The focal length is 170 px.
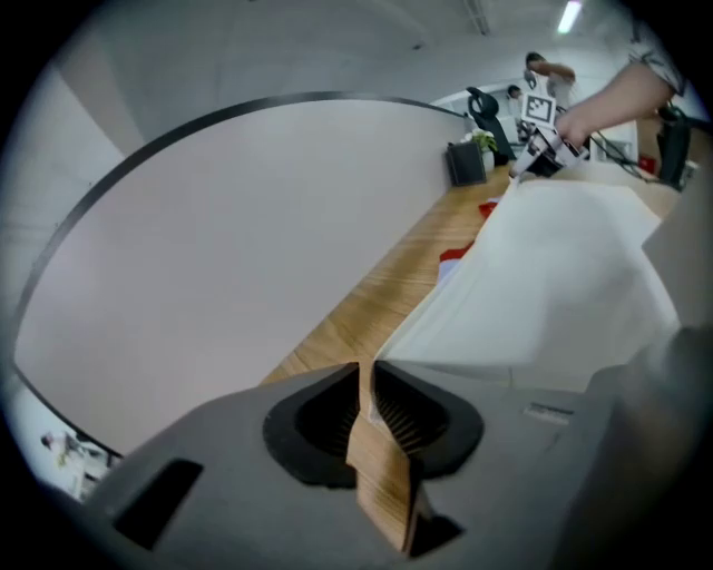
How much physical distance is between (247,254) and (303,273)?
5.9 cm

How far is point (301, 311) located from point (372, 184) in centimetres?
19.5

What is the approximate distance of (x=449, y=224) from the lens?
25.9 cm

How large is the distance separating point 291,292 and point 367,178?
0.590 feet

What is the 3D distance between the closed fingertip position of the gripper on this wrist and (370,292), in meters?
0.103

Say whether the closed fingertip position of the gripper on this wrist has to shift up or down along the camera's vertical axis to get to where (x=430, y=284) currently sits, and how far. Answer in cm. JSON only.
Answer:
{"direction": "up", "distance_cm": 5.1}

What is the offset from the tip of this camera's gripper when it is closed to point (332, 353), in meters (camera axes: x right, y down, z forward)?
(-0.037, 0.015, 0.043)

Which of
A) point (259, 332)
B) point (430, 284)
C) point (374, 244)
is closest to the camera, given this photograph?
point (259, 332)

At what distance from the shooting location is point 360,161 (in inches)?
7.81

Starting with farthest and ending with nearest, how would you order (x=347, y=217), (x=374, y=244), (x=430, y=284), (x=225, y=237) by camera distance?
(x=374, y=244) > (x=347, y=217) > (x=430, y=284) > (x=225, y=237)

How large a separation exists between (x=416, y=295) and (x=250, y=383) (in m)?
0.200

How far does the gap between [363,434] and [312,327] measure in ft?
0.415

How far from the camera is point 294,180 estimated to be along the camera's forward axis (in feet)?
0.485

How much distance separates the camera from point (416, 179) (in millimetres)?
296

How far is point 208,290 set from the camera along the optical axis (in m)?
0.112

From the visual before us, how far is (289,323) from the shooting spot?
0.552ft

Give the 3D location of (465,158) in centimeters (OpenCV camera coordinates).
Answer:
(27.5, -33.2, 34.9)

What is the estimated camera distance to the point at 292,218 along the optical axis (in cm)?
15.5

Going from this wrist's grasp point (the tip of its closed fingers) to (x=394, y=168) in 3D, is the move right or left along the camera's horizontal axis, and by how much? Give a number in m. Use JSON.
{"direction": "right", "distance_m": 0.046}

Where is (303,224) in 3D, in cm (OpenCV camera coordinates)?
(-6.1, -6.0, 16.3)

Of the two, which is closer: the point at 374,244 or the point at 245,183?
the point at 245,183

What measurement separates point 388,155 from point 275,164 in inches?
7.32

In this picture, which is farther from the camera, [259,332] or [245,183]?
[259,332]

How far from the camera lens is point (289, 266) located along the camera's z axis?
0.527 ft

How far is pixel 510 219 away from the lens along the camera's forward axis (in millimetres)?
173

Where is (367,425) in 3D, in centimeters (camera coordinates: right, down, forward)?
(0.4, 10.9, 10.5)

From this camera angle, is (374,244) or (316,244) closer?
(316,244)
